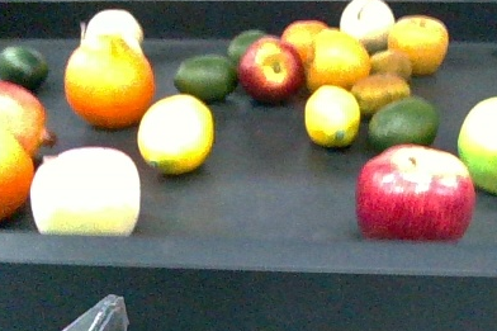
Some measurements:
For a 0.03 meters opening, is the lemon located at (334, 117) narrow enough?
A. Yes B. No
B.
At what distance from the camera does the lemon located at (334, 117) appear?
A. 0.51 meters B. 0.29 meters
A.
